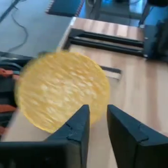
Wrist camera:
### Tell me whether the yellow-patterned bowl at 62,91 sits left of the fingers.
Yep

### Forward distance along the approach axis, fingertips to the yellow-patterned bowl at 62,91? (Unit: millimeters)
Approx. 102 millimeters

